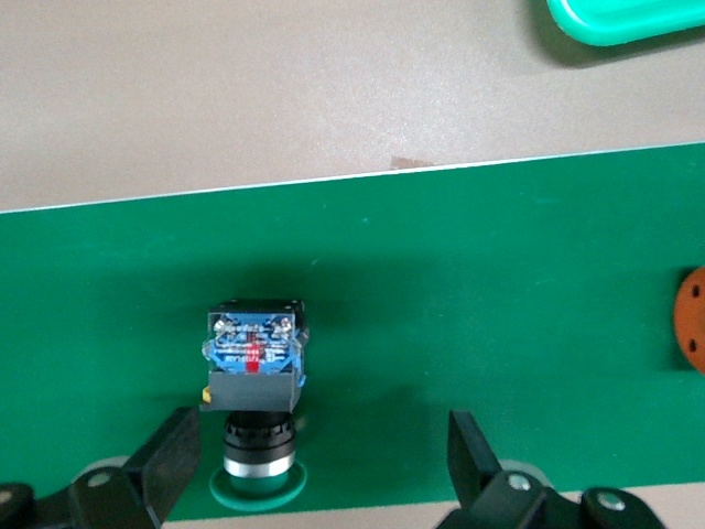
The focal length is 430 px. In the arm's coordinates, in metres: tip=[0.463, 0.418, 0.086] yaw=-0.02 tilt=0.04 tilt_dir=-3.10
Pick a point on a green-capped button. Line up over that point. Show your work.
Green-capped button: at (255, 386)
Spot straight below the gripper: (332, 395)
Error right in the image ≈ -0.023 m
Error up in the image ≈ 0.021 m
Image right, in the arm's axes = (cos(yaw), sin(yaw)) = (cos(-0.02), sin(-0.02)) = (1.000, -0.020)
Image up, in the arm's axes = (-sin(yaw), cos(yaw)) = (0.020, 1.000)
Move = error right · image right + error up · image up = -0.023 · (1.000, -0.020) + 0.021 · (0.020, 1.000) = (-0.023, 0.021) m
Target = tip + move = (0.463, 0.418) + (-0.023, 0.021) = (0.440, 0.439) m
Length of the move = √((-0.023)² + 0.021²) = 0.031 m
Already lined up (within 0.02 m)? 0.031 ≥ 0.02, so no
